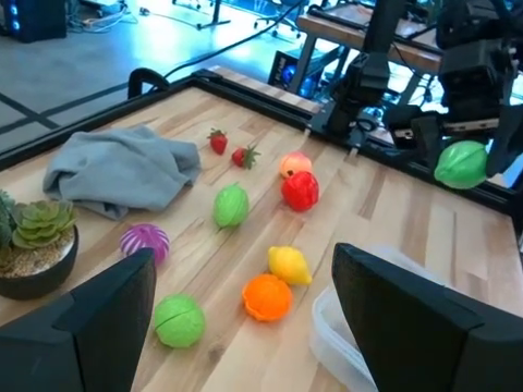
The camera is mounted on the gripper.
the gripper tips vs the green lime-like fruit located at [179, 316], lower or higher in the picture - Higher.
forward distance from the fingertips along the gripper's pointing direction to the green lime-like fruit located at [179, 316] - 181 mm.
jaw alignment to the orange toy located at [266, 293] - Right: 49 mm, down: 169 mm.
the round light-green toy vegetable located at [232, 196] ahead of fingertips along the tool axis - 362 mm.
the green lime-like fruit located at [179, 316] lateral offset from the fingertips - Left: 41 mm.
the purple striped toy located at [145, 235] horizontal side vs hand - Left.
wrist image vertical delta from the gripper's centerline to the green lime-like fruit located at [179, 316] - Down: 164 mm.
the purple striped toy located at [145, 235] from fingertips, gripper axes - Left: 85 mm, down: 121 mm, forward: 268 mm.
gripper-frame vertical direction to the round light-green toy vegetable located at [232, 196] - Down.
